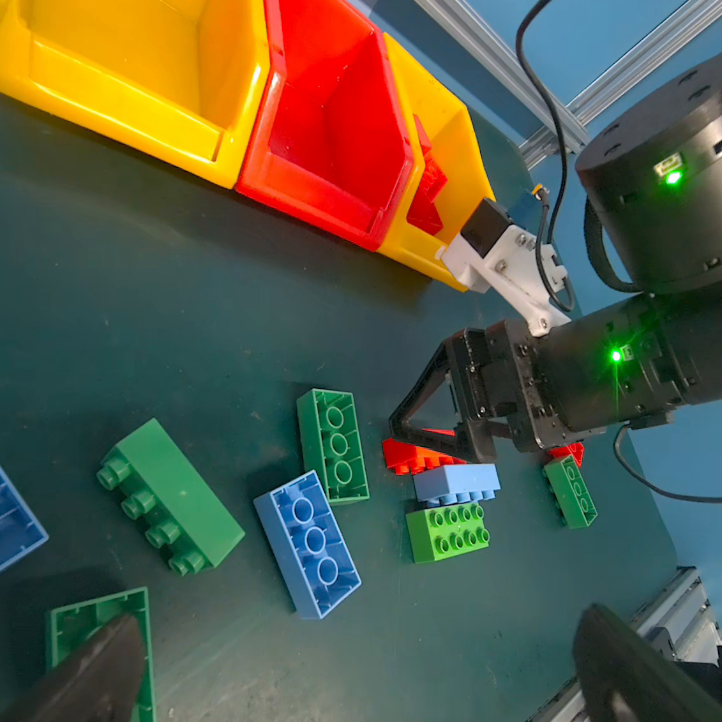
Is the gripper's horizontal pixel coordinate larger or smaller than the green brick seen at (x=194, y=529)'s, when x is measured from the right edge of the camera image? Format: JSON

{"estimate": "smaller"}

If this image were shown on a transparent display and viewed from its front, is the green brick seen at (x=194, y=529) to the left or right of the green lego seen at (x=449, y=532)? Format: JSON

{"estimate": "left"}

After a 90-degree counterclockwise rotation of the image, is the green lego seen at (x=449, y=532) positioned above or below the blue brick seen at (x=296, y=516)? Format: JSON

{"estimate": "above"}

